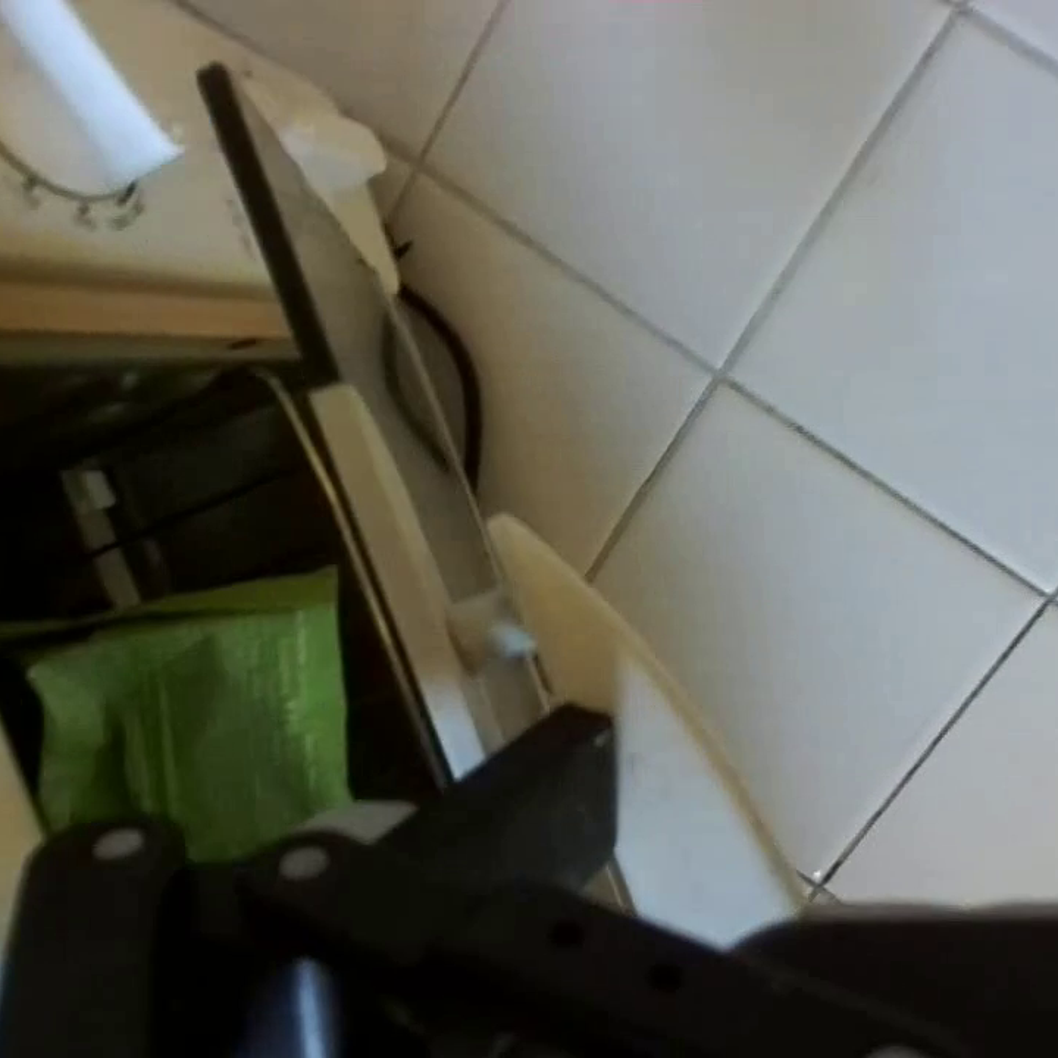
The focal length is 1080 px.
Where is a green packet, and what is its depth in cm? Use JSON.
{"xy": [191, 707], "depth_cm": 26.7}
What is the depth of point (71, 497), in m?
0.317
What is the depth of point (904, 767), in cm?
31.3
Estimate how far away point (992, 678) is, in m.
0.302
